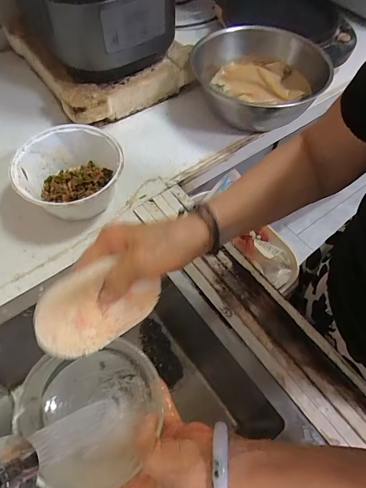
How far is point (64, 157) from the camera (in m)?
0.498
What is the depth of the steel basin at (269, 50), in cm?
65.6
